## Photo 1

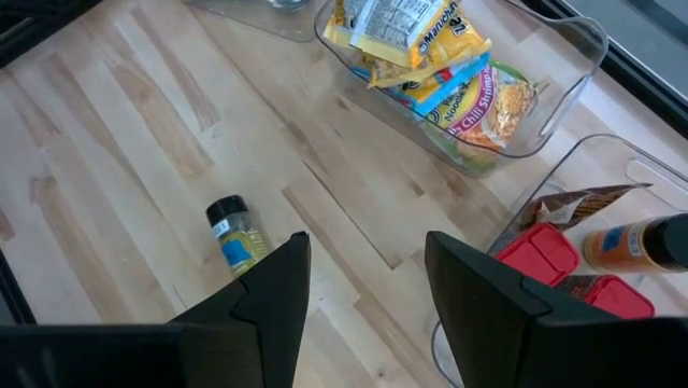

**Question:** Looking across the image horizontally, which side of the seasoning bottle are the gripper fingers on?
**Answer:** right

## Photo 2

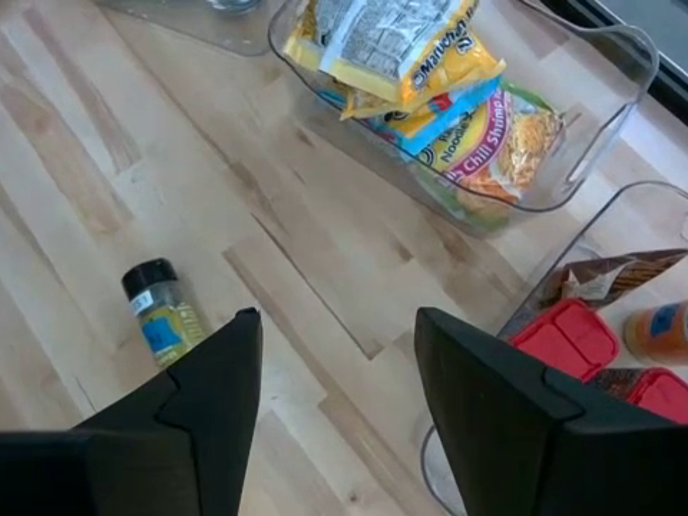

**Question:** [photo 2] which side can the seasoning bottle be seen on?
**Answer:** left

